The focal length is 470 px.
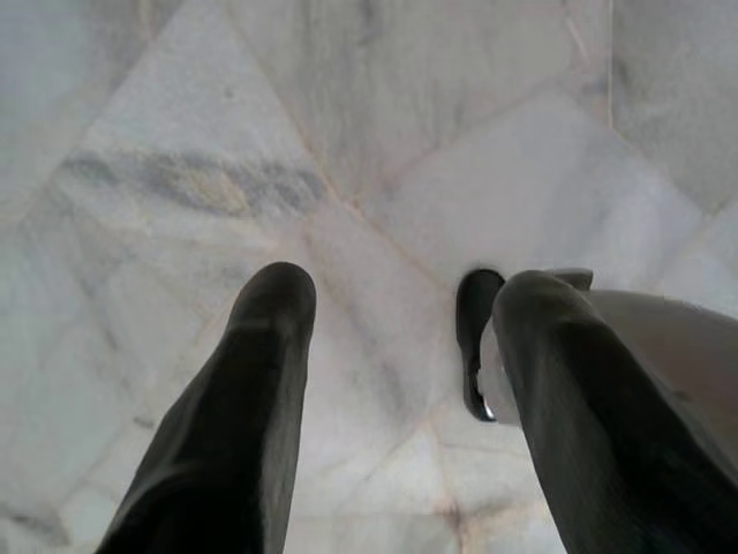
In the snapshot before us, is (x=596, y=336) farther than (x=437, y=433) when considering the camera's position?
No

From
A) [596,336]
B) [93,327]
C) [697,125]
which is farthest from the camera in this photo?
[93,327]

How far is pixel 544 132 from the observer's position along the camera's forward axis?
0.61 metres

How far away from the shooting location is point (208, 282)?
646mm

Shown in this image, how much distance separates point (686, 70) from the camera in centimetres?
60.2

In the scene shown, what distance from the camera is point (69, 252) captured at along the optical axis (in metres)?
0.66

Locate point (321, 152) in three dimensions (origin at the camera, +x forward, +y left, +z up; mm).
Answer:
(629, 71, 160)

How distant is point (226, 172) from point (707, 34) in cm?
64.8

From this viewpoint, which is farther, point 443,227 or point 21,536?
point 21,536

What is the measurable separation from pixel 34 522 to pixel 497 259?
773 millimetres

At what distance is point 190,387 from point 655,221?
2.199ft

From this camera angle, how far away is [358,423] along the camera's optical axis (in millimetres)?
634

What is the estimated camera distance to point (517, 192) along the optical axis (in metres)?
0.61

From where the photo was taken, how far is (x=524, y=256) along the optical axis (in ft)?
2.02

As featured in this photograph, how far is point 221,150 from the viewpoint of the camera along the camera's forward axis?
2.093 ft

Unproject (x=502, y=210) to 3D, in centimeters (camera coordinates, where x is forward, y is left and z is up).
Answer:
(61.6, -16.7, 8.1)

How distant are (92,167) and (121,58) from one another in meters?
0.16
